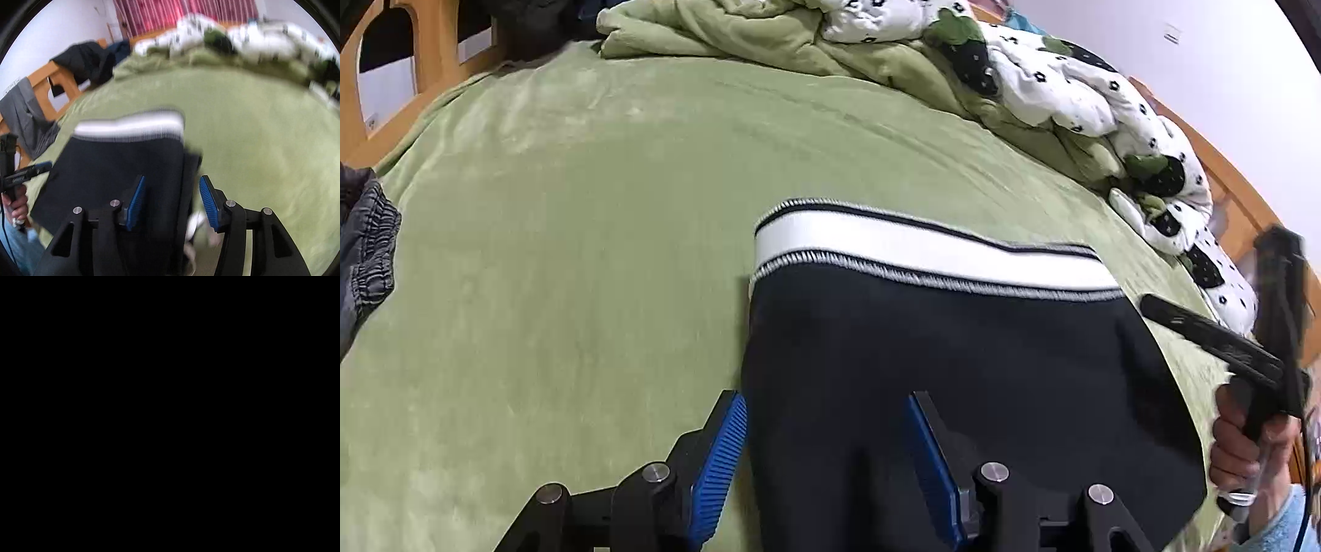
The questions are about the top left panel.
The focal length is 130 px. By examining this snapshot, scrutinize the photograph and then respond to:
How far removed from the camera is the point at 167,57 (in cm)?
59.9

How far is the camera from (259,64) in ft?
1.313

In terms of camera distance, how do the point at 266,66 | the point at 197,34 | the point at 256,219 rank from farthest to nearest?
the point at 197,34 > the point at 266,66 > the point at 256,219

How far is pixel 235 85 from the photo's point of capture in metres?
0.365

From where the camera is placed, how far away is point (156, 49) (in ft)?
1.846

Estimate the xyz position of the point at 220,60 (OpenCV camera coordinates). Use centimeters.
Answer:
(22.6, -40.0, 50.1)

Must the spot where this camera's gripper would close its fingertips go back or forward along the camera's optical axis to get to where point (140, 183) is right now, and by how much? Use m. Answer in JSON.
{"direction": "back", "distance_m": 0.024}

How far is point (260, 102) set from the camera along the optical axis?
28.6 centimetres

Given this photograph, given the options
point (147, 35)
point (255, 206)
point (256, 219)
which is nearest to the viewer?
point (256, 219)

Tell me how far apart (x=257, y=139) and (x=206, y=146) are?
0.342 ft

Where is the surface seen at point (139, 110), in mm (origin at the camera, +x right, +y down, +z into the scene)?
(-99, -102, 374)

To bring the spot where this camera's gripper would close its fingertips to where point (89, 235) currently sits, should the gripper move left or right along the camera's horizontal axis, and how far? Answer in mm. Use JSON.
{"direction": "left", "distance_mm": 53}

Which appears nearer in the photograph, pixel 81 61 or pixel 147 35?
pixel 81 61

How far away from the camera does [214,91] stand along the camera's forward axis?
1.184 ft

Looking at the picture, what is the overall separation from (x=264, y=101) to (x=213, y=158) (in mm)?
248

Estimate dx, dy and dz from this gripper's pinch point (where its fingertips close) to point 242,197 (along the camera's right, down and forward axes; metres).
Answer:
(0.097, 0.037, 0.023)

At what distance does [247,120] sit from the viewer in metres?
0.252

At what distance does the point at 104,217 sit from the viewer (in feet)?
0.200

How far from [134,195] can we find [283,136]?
0.939 ft

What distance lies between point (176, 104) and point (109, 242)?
341 mm

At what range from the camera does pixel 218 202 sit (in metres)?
0.081

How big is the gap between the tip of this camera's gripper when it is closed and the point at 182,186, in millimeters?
14

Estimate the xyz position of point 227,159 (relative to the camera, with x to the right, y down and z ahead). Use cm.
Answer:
(8.9, 2.4, 20.2)

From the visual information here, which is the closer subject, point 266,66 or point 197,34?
point 266,66

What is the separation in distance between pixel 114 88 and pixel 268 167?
2.481ft

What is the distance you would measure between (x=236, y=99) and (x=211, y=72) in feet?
0.826
